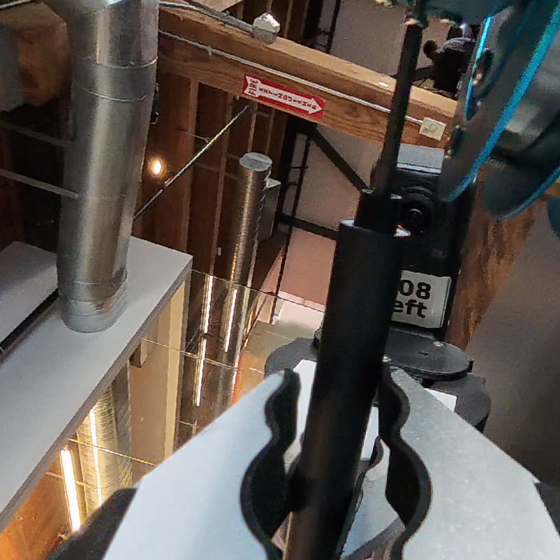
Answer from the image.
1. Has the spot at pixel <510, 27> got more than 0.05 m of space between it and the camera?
Yep
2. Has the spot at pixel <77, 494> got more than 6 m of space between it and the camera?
Nope
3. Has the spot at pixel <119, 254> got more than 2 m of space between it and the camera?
Yep
